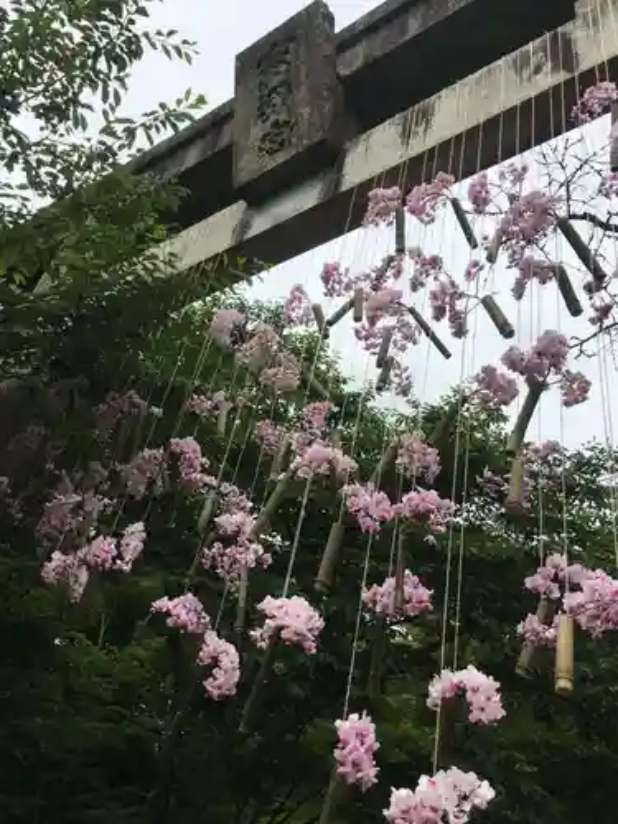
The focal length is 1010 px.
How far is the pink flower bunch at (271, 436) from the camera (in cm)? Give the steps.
Endpoints: (269, 419), (269, 453)
Real size ≈ 12.6 cm
Size in the image = 453 - 419 = 34 px
Distance = focal length · real size / size in the image = 1010 · 12.6 / 34 = 374.3 cm
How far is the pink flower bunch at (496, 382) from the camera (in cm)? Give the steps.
Endpoints: (475, 385), (517, 385)
Real size ≈ 12.3 cm
Size in the image = 517 - 475 = 42 px
Distance = focal length · real size / size in the image = 1010 · 12.3 / 42 = 295.8 cm
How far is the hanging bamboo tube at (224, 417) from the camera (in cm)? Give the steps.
Endpoints: (227, 399), (218, 435)
Real size ≈ 13.5 cm
Size in the image = √((227 - 218)² + (435 - 399)²) = 37 px
Distance = focal length · real size / size in the image = 1010 · 13.5 / 37 = 368.5 cm
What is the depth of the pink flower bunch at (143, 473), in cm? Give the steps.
Endpoints: (142, 450), (142, 498)
Real size ≈ 15.7 cm
Size in the image = 498 - 450 = 48 px
Distance = focal length · real size / size in the image = 1010 · 15.7 / 48 = 330.4 cm
